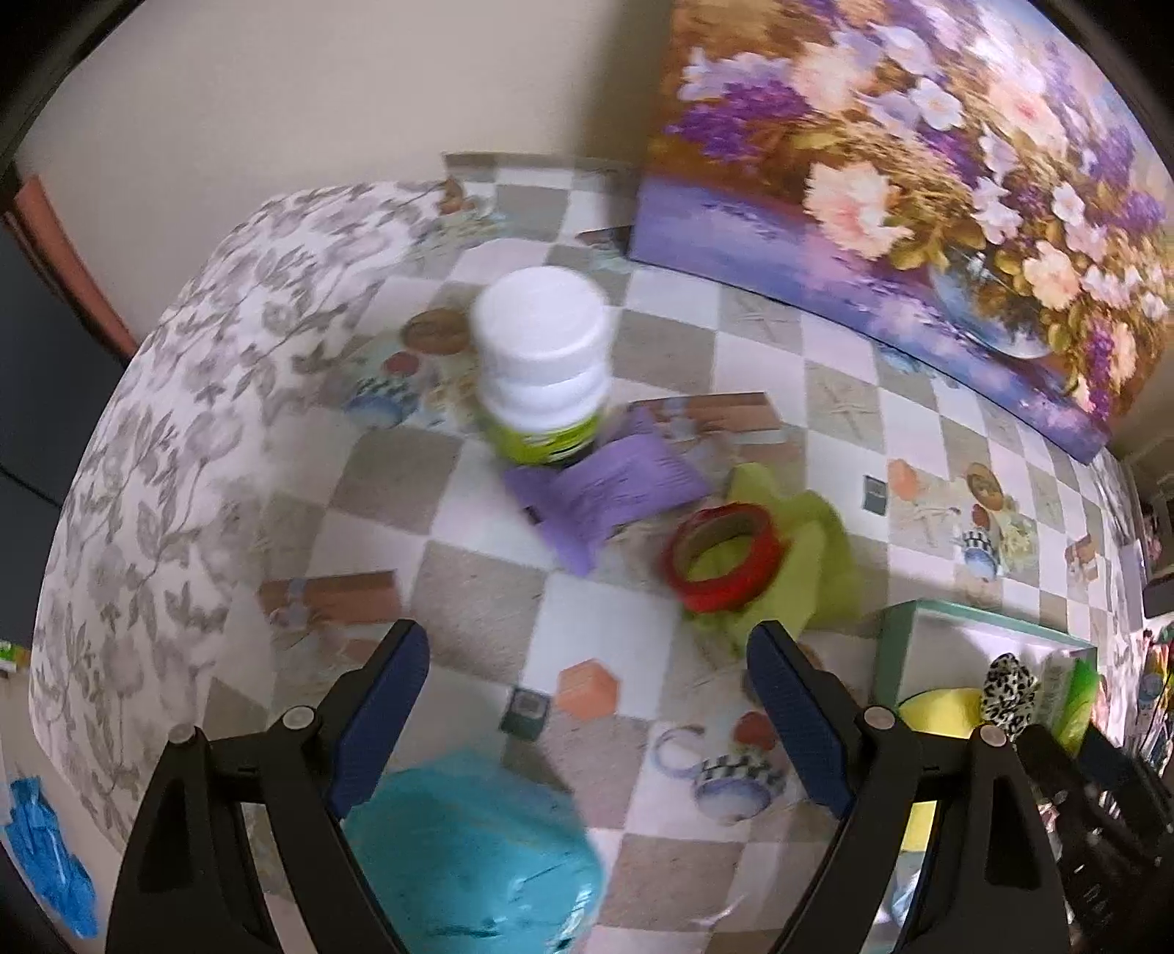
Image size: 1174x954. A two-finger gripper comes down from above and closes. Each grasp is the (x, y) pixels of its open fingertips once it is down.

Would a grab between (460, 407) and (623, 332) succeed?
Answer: Yes

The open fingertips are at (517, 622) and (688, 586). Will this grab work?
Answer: No

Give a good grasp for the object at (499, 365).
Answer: [[452, 376], [627, 393]]

